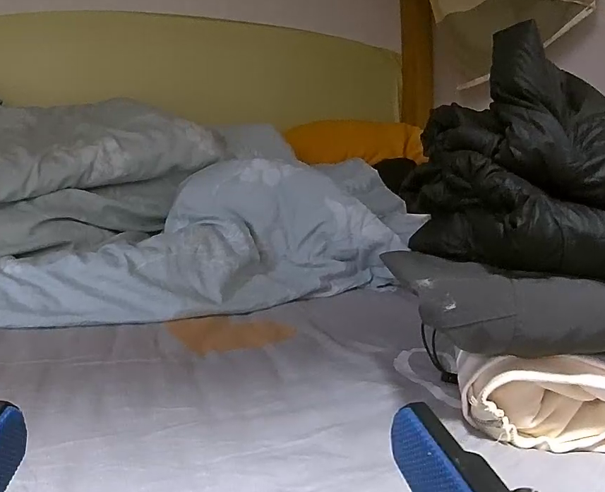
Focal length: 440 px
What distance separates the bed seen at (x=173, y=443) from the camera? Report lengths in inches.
9.4 in.
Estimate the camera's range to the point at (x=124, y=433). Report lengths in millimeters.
239 mm.
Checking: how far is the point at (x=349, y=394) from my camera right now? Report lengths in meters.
0.329 m.
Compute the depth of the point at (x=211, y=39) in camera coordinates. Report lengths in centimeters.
100.3 cm.
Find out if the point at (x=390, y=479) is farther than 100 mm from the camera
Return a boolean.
True
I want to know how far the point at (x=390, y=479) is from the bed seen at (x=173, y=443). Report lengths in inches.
5.3 in.
